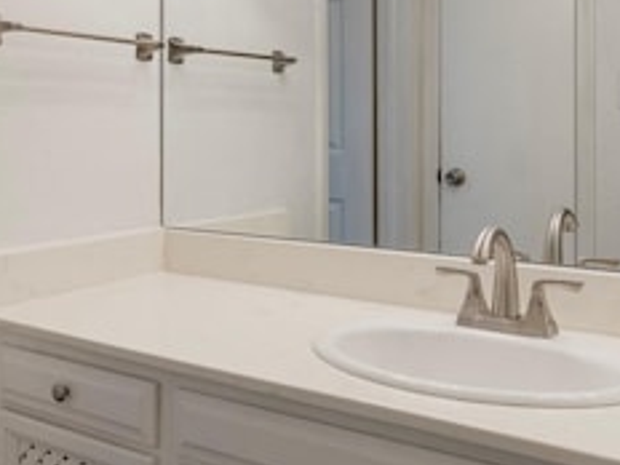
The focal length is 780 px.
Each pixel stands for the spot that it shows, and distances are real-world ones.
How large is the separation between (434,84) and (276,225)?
0.48 m

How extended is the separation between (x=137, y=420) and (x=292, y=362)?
0.28 meters

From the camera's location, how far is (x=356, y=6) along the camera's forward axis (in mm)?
1720

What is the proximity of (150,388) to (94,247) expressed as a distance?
518 millimetres

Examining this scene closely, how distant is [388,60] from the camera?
170 centimetres

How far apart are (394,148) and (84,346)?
78 centimetres

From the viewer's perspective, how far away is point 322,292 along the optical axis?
168 cm

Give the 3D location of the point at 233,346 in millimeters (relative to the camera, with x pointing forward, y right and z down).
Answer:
(1273, -129, 178)

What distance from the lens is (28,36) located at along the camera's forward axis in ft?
4.83

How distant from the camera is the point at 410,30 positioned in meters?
1.67

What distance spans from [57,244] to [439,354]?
78 cm

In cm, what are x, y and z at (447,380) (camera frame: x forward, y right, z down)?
(139, 22, 24)

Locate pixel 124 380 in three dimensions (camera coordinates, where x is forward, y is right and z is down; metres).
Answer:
(1.27, -0.31, 0.24)

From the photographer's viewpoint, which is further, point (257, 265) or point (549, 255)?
point (257, 265)

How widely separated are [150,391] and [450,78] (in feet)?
2.85

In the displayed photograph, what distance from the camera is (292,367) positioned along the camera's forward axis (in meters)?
1.17

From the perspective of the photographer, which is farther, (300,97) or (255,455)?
(300,97)

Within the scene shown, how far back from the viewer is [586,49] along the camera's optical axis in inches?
58.3

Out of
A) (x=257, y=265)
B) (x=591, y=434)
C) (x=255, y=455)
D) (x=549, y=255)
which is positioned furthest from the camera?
(x=257, y=265)

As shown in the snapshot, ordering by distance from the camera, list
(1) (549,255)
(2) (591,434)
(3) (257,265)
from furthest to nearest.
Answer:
(3) (257,265)
(1) (549,255)
(2) (591,434)

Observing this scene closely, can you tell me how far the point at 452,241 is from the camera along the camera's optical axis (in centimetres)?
160

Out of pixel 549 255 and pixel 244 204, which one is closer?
pixel 549 255

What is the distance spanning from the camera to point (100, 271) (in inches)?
66.1
